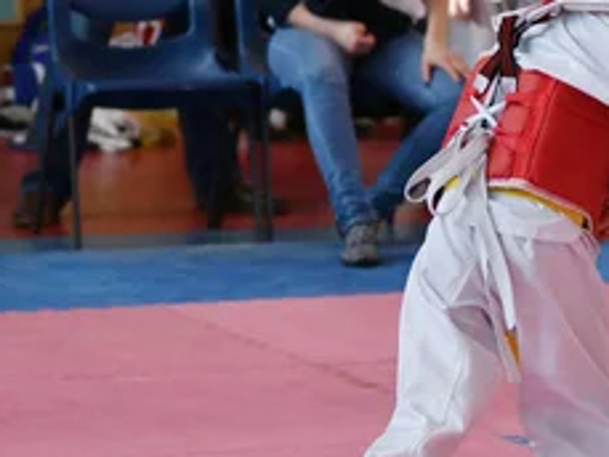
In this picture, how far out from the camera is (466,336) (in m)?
9.44

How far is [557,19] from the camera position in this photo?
378 inches

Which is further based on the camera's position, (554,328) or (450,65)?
(450,65)

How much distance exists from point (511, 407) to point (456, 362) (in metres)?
4.00

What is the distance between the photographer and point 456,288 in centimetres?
945

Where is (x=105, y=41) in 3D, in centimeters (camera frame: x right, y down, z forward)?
(-66, -62, 1889)

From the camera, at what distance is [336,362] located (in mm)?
14268

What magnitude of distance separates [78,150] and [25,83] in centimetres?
504

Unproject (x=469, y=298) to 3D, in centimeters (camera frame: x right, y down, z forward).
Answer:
(27, 12, 948)

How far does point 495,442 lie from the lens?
1246 cm

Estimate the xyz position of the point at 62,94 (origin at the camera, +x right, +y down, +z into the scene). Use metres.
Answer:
(-0.76, -0.42, 17.86)

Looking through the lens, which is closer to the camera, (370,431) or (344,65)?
(370,431)

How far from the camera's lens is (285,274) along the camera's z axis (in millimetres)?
16943

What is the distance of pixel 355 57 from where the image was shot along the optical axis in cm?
1812

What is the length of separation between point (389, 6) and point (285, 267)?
4.73ft

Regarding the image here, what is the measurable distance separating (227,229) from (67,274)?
1.88 meters

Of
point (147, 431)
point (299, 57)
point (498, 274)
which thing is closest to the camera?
point (498, 274)

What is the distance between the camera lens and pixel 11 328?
1507 cm

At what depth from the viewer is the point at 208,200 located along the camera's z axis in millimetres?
18871

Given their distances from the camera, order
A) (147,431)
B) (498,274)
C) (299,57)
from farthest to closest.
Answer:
(299,57)
(147,431)
(498,274)

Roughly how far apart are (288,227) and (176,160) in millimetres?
3315

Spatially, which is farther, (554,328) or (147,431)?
(147,431)

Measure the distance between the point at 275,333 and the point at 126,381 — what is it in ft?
4.52
